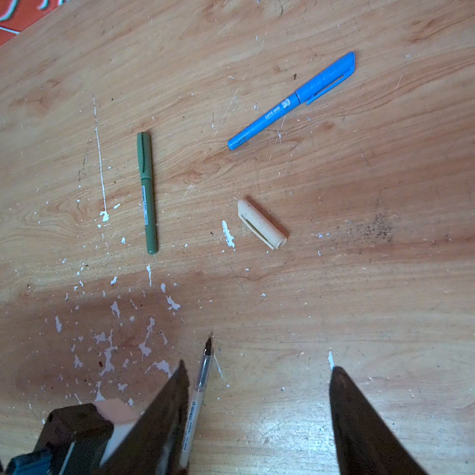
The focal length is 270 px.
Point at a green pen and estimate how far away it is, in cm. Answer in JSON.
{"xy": [147, 193], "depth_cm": 30.0}
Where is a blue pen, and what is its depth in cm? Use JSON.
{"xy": [293, 98], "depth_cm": 25.1}
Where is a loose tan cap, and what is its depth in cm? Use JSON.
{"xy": [261, 224], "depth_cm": 24.3}
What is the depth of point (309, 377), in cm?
21.9
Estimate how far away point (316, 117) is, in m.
0.250
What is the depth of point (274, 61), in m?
0.276
